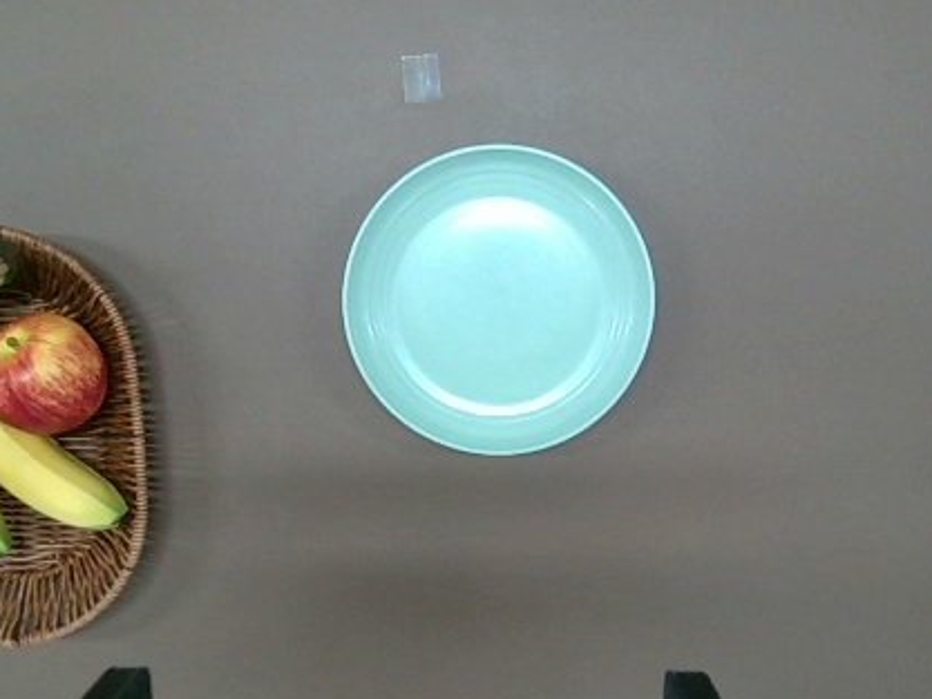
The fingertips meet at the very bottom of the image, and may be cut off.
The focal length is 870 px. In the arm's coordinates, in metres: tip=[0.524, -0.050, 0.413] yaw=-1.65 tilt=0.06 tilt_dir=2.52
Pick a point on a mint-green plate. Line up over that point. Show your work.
Mint-green plate: pixel (499, 291)
Where the gripper would land: (470, 368)
Error right in the image ≈ 0.020 m
Error up in the image ≈ 0.051 m
Image right, in the arm's axes = (cos(yaw), sin(yaw)) = (cos(-1.65), sin(-1.65)) = (-0.079, -0.997)
Image up, in the arm's axes = (-sin(yaw), cos(yaw)) = (0.997, -0.079)
Move = error right · image right + error up · image up = 0.020 · (-0.079, -0.997) + 0.051 · (0.997, -0.079) = (0.049, -0.024) m
Target = tip + move = (0.524, -0.050) + (0.049, -0.024) = (0.573, -0.074) m
Distance to move = √(0.049² + (-0.024)²) = 0.055 m
Lined up before moving (within 0.02 m)? 0.055 ≥ 0.02, so no
